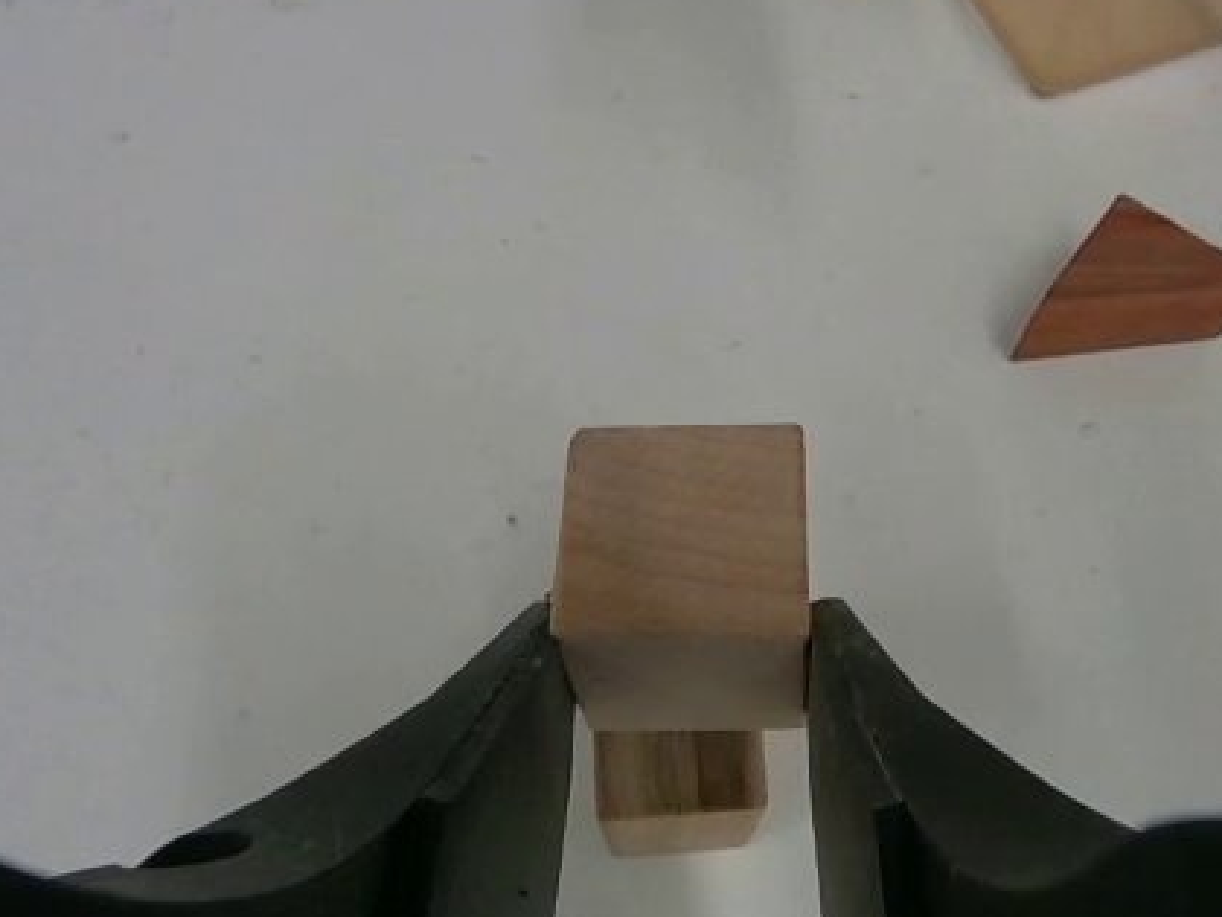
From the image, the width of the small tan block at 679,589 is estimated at 29 millimetres.
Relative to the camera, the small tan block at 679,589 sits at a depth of 132 millimetres.
